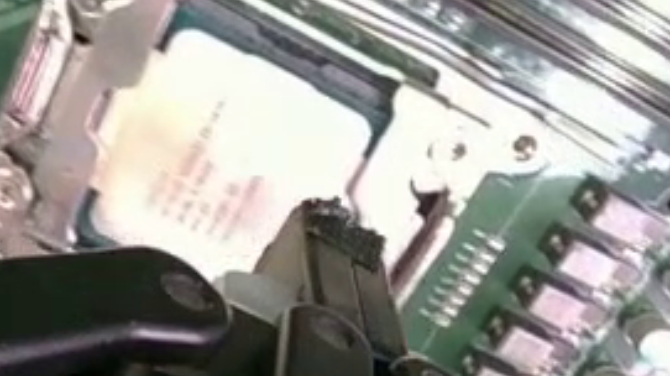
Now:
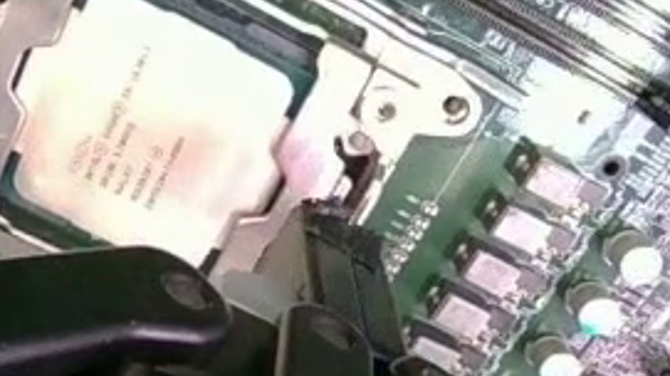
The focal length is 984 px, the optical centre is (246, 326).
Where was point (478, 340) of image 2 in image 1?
[538, 369]
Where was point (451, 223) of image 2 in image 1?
[516, 257]
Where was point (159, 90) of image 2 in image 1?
[237, 130]
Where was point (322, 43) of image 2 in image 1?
[398, 84]
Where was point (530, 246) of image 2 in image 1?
[593, 279]
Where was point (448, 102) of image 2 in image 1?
[518, 141]
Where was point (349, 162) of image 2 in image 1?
[421, 199]
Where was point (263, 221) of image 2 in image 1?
hidden
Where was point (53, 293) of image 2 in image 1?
on the gripper
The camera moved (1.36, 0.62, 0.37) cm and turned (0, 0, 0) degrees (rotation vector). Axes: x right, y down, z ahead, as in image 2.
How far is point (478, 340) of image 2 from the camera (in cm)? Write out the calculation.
Same point in image 1: (538, 369)
Lens distortion: small
Without the rotation = (538, 369) rotated by (0, 0, 0) degrees = (538, 369)
Disparity in x = 538 - 478 = 60 px
Pixels from centre = 538 - 246 = 292 px
Depth = (focal length × move right - pixels from centre × move ahead) / disparity = (984 × 1.36 - 292 × 0.37) / 60 = (1338.24 - 108.04) / 60 = 1230.2 / 60 = 20.5 cm
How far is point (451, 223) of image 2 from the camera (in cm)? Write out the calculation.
Same point in image 1: (516, 257)
Lens distortion: small
Without the rotation = (516, 257) rotated by (0, 0, 0) degrees = (516, 257)
Disparity in x = 516 - 451 = 65 px
Pixels from centre = 516 - 246 = 270 px
Depth = (focal length × move right - pixels from centre × move ahead) / disparity = (984 × 1.36 - 270 × 0.37) / 65 = (1338.24 - 99.9) / 65 = 1238.34 / 65 = 19.1 cm
